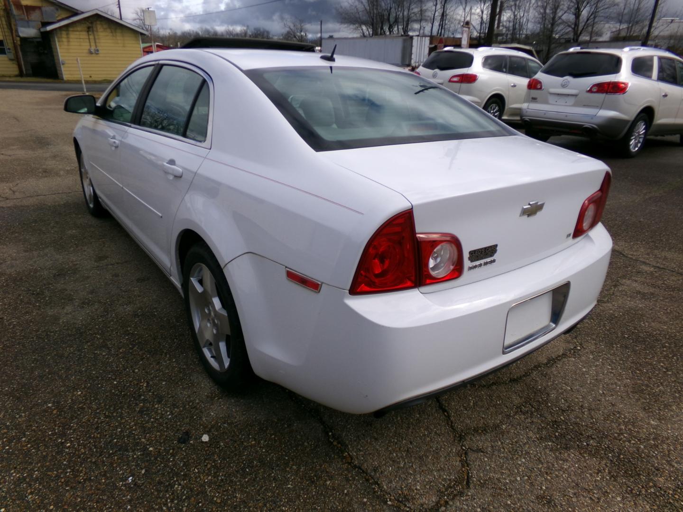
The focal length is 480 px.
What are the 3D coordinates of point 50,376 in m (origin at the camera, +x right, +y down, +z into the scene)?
(-1.46, 0.60, 2.42)

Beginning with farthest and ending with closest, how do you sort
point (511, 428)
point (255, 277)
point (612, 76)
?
point (612, 76), point (511, 428), point (255, 277)

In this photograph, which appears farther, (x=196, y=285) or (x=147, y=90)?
(x=147, y=90)

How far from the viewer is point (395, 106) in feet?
7.97

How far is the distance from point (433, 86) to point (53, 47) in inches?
1447

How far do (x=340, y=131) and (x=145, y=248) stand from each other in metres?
1.72

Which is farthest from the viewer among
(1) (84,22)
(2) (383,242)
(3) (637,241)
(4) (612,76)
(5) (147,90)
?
(1) (84,22)

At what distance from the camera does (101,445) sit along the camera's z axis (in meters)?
2.00

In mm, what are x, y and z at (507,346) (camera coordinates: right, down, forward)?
(635, 345, 1847)

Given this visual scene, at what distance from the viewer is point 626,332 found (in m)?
2.94

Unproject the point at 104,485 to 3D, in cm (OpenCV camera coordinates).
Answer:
(-89, 86, 182)

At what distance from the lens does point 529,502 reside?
1801mm

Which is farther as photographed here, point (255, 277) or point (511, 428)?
point (511, 428)

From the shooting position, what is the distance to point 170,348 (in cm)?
269

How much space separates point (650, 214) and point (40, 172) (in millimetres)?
7644

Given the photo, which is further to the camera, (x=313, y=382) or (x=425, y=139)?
(x=425, y=139)

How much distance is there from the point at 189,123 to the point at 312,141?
3.05ft

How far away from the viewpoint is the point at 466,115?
265cm

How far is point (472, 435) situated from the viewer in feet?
6.98

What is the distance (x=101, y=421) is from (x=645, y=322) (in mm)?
3133

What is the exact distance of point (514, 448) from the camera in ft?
6.75

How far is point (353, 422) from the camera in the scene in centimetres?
219

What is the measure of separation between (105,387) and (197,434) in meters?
0.62
